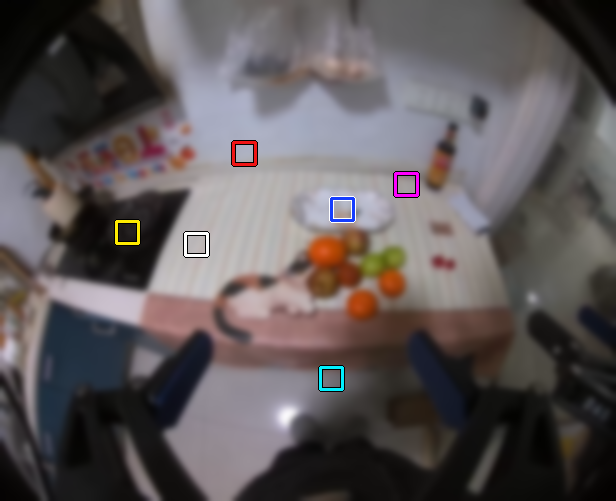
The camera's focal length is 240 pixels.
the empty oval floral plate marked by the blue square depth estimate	642 millimetres.
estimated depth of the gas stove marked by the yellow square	624 millimetres.
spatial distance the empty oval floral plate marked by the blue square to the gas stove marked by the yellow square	711 millimetres.
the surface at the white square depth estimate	606 millimetres.
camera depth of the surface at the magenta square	706 millimetres.
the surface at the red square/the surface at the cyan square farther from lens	The surface at the cyan square.
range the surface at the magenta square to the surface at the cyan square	961 millimetres.
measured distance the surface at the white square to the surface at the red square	343 millimetres.
